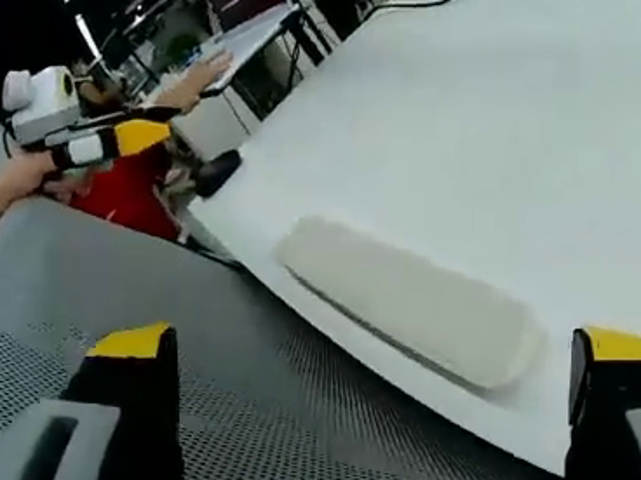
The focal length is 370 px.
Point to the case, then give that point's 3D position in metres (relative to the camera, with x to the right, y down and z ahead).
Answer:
[408, 305], at (0.061, 0.048, 0.255)

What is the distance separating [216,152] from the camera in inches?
88.91

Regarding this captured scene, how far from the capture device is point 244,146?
25.08 inches

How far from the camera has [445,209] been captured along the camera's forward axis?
0.284m

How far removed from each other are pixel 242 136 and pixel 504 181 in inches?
86.20

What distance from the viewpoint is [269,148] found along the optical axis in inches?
22.32

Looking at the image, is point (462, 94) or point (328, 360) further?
point (462, 94)

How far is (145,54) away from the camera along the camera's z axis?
3.746m

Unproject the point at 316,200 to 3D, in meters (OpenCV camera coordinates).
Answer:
(-0.005, -0.043, 0.402)

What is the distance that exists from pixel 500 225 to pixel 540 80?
0.176 m

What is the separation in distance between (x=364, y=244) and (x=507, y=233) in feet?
0.404

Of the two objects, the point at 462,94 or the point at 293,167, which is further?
the point at 293,167

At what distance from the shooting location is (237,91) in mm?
2117

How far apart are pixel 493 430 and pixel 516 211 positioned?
0.154 meters

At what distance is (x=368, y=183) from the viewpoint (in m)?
0.364

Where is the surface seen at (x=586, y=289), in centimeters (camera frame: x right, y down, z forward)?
(15.4, 3.7, 17.7)

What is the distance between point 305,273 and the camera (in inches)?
13.39

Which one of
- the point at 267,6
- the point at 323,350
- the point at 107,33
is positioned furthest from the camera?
the point at 107,33
